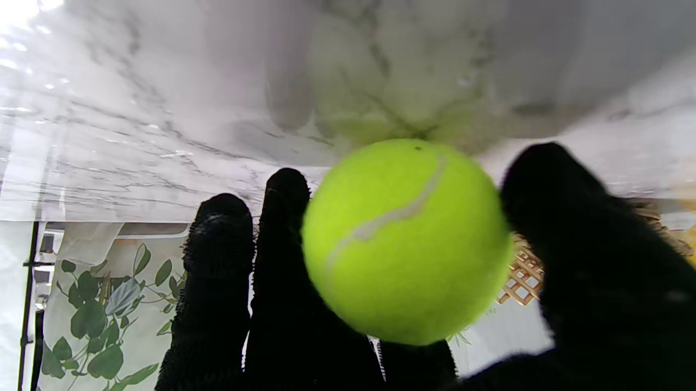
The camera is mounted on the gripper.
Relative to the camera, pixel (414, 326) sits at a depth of 75 mm.
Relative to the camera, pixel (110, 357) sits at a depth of 615 mm.
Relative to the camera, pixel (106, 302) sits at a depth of 643 mm.
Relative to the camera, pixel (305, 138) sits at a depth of 99 mm.
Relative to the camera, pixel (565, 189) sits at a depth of 63 mm.
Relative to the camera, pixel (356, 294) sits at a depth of 75 mm.
